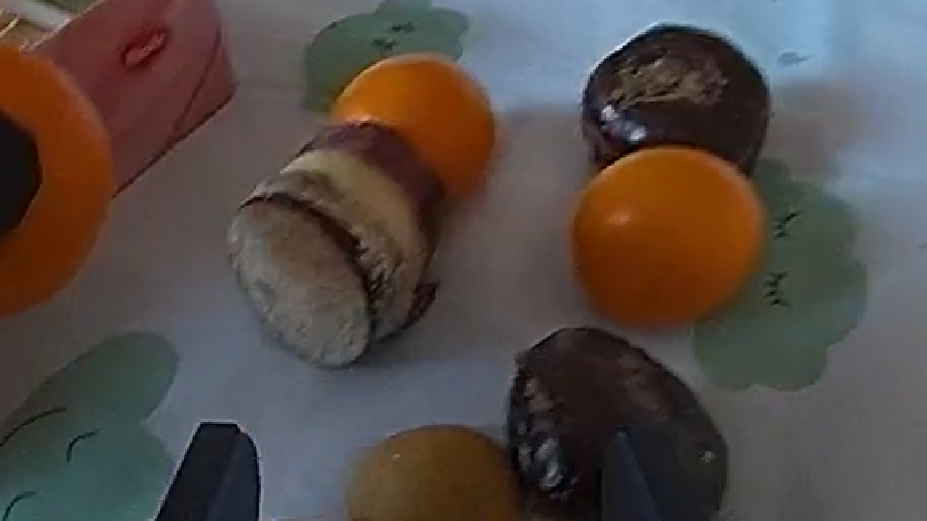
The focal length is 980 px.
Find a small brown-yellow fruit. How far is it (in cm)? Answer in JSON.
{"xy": [433, 497], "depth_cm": 14.3}
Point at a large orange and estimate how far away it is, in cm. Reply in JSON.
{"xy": [665, 224], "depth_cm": 18.2}
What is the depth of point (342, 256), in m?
0.17
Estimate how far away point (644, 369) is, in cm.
15.7
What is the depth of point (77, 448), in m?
0.18
